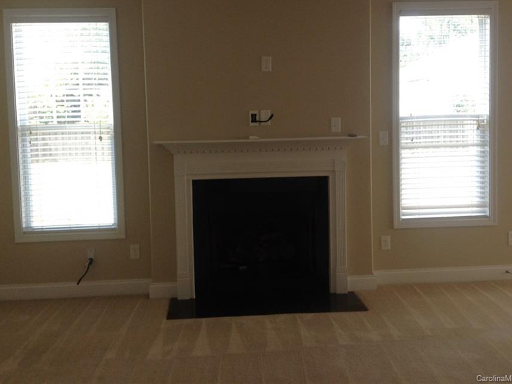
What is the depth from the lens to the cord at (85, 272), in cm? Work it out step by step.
Opposite edges: (92, 257), (78, 285)
Actual size across the line of sight: about 26.0 cm
Size in pixels = sqrt((92 - 78)^2 + (285 - 257)^2) = 31 px
Focal length: about 580 px
Depth = focal length * actual size / size in pixels = 580 * 26.0 / 31 = 486.5 cm
